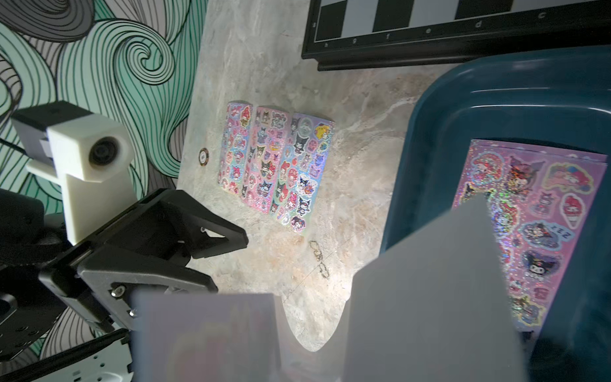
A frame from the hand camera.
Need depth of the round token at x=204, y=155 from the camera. Around 52.1 cm
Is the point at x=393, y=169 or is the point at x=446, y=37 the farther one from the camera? The point at x=393, y=169
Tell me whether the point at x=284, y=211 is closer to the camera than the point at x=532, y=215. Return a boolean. False
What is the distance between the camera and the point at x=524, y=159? Around 19.8 cm
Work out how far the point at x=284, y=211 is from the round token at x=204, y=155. Around 27.7 cm
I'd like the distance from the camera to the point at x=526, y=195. Around 19.9 cm
